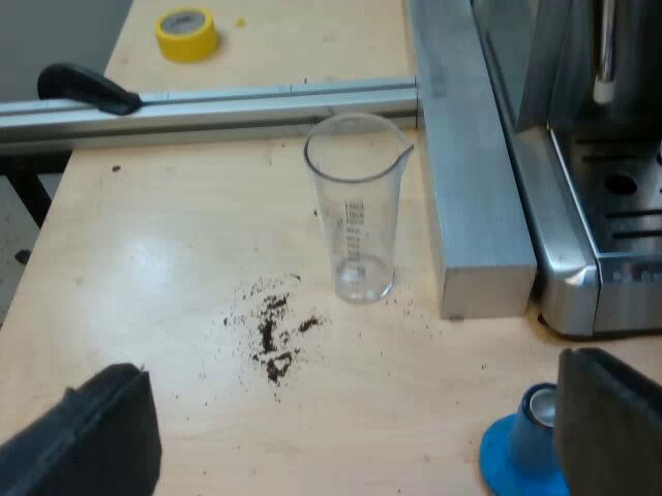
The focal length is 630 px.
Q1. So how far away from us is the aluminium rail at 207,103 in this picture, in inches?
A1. 19.9 inches.

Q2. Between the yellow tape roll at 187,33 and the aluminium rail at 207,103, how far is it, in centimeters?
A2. 11.7 centimeters.

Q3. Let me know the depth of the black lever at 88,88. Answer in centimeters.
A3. 49.8 centimeters.

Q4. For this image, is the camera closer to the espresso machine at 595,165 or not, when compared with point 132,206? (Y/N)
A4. Y.

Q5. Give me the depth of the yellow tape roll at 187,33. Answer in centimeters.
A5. 58.0 centimeters.

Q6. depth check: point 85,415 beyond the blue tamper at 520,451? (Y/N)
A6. N.

